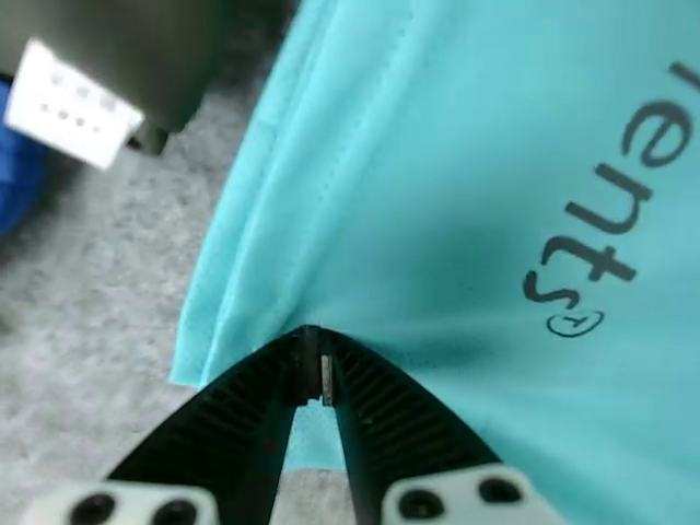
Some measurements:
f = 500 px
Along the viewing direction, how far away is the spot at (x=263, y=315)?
about 4.5 inches
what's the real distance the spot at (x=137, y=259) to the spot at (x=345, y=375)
about 2.1 inches
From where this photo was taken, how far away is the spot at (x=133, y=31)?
about 2.4 inches
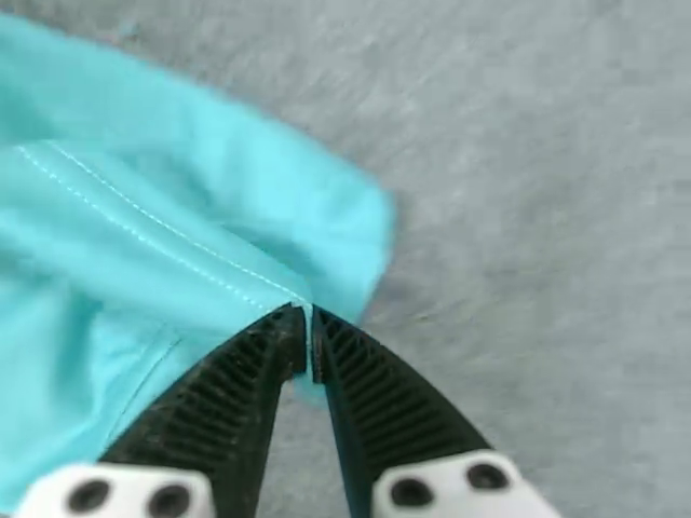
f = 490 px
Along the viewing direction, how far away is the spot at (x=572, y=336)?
about 8.7 inches
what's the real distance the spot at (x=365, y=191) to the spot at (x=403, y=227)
about 1.0 inches
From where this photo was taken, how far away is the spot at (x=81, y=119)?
about 6.2 inches
